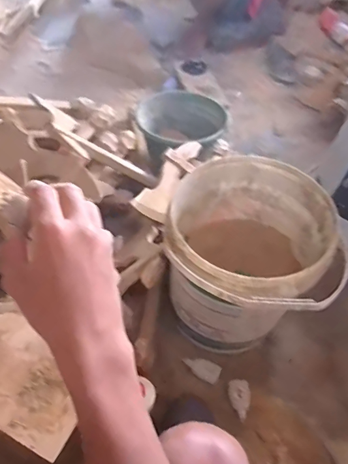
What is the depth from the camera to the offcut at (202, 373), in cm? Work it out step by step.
Edges: (183, 359), (219, 377)
Real size across the line of sight ≈ 9.0 cm
Size in pixels = sqrt((219 - 183)^2 + (377 - 359)^2) = 40 px
Focal length ≈ 400 px
Depth = focal length * real size / size in pixels = 400 * 9.0 / 40 = 90.0 cm
